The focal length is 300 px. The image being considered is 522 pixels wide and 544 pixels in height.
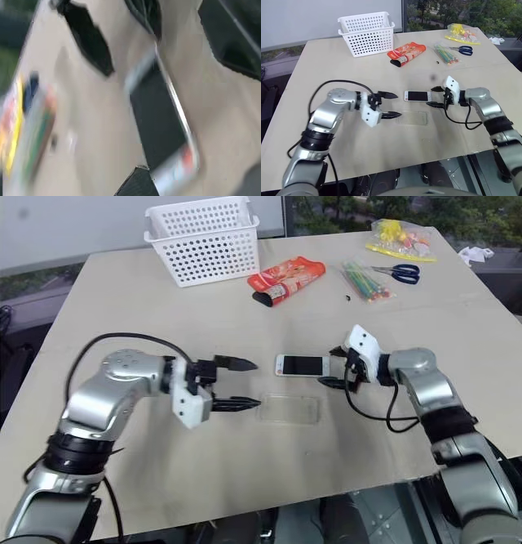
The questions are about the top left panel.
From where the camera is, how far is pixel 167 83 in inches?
8.83

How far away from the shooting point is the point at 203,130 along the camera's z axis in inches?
7.34

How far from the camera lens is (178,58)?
21.9 cm

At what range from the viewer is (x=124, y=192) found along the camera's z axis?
0.090 meters
